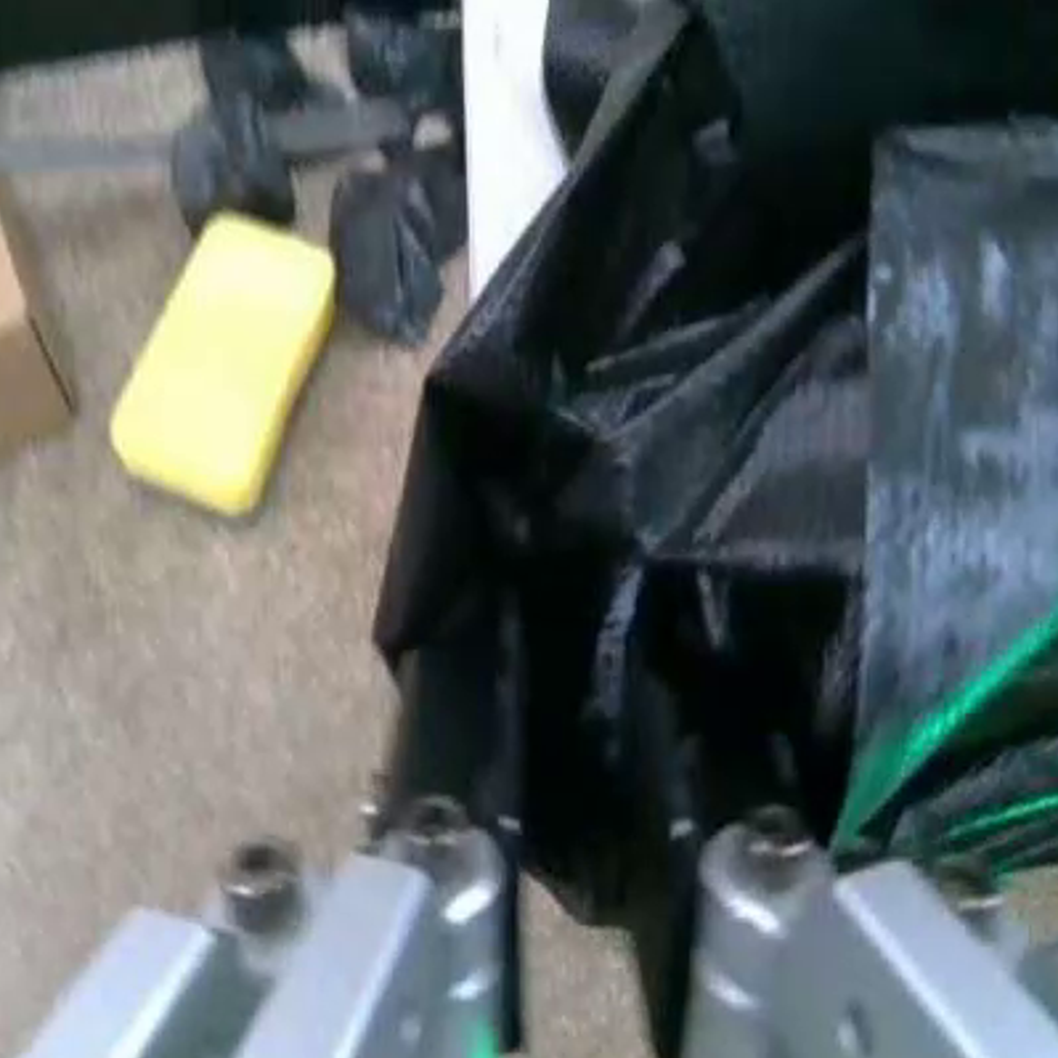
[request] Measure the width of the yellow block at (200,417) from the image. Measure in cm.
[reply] 7.7 cm
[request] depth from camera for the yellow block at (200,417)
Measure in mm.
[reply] 436 mm
